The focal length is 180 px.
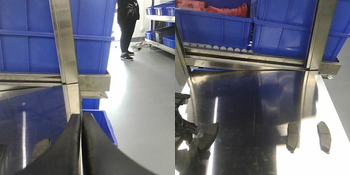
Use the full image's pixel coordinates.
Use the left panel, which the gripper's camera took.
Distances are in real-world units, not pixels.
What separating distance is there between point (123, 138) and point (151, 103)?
0.737 meters

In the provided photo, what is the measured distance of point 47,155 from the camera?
2.78 inches

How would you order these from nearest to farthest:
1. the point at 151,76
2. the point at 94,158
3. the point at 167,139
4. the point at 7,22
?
1. the point at 94,158
2. the point at 7,22
3. the point at 167,139
4. the point at 151,76

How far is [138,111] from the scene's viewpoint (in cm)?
205.5

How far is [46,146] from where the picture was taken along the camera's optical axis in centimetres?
33.4

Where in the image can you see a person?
(127, 25)

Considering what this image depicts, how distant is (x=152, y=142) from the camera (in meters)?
1.618

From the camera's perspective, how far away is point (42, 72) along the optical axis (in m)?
0.736

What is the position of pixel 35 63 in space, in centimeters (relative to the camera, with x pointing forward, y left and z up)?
(71.7, 21.0, 9.8)

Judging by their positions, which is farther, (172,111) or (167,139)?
(172,111)

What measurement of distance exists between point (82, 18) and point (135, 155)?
47.90 inches

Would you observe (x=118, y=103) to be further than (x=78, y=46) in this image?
Yes

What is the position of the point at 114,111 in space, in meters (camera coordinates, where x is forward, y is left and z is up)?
(2.065, -0.297, -0.271)

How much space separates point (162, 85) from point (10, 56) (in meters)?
2.329

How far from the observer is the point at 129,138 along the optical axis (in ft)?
5.459

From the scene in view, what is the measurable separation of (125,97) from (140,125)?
0.588 meters

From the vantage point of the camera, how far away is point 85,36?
697 mm

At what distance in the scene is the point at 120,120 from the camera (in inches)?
75.71
